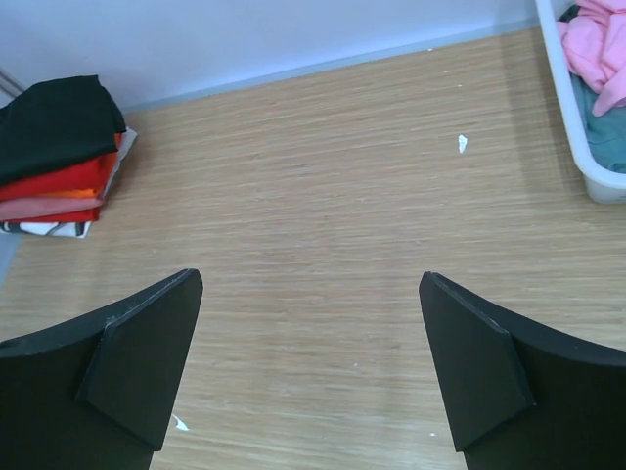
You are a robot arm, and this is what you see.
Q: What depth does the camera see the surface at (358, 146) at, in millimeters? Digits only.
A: 554
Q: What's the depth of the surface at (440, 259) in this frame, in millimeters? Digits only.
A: 444
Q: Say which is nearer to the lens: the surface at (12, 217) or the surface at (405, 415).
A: surface at (405, 415)
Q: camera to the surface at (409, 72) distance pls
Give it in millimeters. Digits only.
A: 583
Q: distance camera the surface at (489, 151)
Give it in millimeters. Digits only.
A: 482
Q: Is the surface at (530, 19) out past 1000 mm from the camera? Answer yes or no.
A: No
